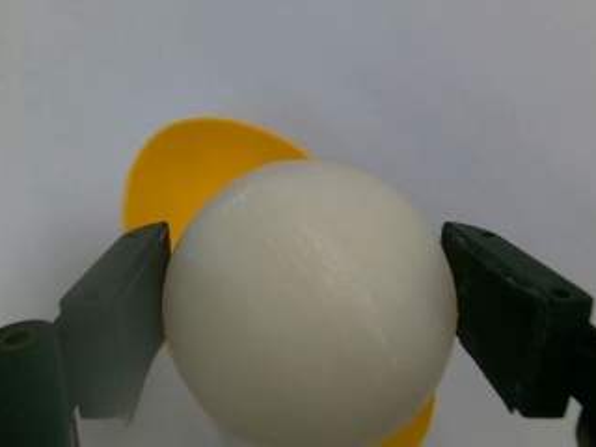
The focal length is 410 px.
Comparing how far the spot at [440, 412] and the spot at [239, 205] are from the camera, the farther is the spot at [440, 412].
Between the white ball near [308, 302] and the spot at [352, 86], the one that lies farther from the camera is the spot at [352, 86].
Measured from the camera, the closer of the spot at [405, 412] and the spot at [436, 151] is the spot at [405, 412].
